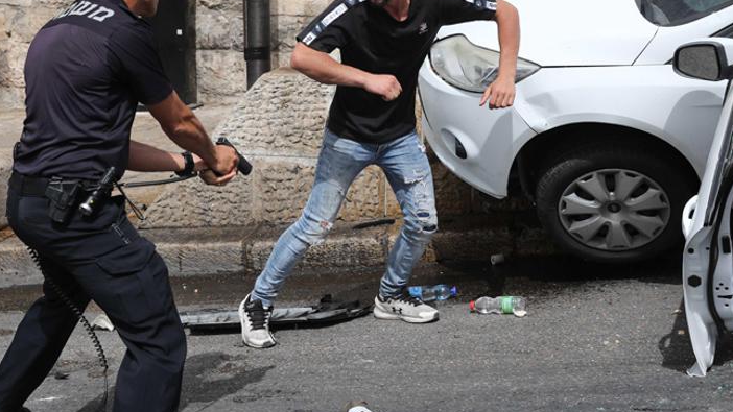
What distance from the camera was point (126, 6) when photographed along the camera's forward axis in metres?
4.21

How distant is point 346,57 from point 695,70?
1468 millimetres

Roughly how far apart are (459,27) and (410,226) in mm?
1048

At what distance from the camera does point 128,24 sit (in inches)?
162

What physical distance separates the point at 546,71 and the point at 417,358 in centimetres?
139

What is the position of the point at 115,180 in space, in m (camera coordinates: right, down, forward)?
(-0.79, -0.08, 4.22)

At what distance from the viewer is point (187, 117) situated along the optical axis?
4.29 meters

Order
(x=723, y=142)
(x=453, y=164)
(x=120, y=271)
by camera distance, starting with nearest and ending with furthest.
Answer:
(x=120, y=271) < (x=723, y=142) < (x=453, y=164)

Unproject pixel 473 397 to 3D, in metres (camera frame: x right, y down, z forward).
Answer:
(0.39, 0.70, 4.91)

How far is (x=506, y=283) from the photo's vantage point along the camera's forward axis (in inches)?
250

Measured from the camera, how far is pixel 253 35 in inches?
415

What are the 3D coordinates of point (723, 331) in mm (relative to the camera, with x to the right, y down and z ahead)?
(1362, 478, 5120)

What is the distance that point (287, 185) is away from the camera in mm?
7161

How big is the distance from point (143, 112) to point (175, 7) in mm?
896

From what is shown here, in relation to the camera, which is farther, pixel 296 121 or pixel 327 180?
pixel 296 121

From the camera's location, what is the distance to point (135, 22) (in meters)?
4.16

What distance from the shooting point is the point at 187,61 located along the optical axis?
10.9 m

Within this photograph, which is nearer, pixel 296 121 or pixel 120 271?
pixel 120 271

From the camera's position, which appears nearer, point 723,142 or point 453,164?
point 723,142

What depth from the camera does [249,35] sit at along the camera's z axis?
10533 millimetres

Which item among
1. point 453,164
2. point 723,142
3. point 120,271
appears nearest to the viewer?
point 120,271

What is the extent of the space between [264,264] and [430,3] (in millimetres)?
2066

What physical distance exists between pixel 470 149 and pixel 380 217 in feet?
3.72
